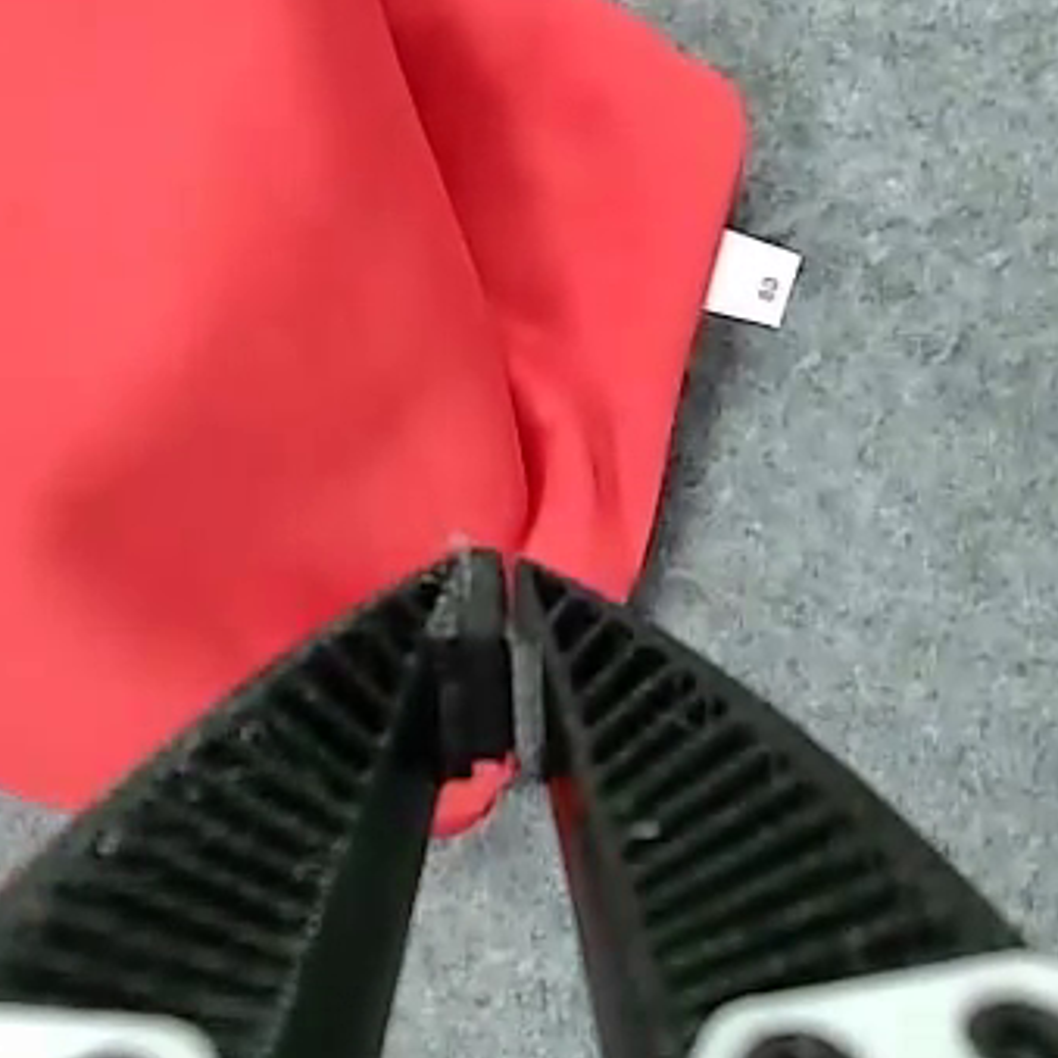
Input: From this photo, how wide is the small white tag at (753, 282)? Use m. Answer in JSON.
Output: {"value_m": 0.015}
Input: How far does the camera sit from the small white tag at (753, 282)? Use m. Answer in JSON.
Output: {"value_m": 0.260}
